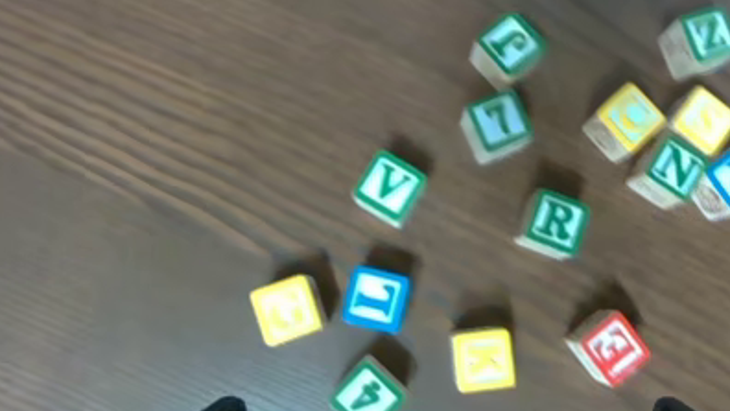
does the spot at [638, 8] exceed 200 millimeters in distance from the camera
yes
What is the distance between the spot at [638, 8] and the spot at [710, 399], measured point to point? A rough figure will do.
246 millimeters
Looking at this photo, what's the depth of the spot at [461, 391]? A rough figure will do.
337 millimeters
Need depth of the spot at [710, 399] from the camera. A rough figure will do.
328 millimeters
